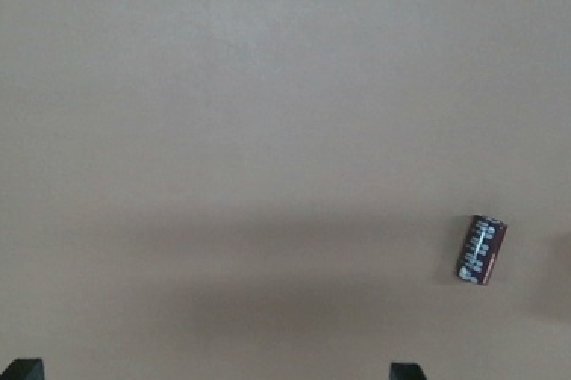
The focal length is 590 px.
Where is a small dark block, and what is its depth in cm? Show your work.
Pixel: (480, 249)
Opposite edges: (469, 283), (490, 218)
Size in pixels = √((490 − 469)² + (283 − 218)²) = 68 px
Actual size ≈ 6.6 cm
Distance = focal length × actual size ÷ size in pixels = 590 × 6.6 ÷ 68 = 57.3 cm
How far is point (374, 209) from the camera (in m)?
0.571
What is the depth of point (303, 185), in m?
0.569
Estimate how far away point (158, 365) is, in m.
0.591
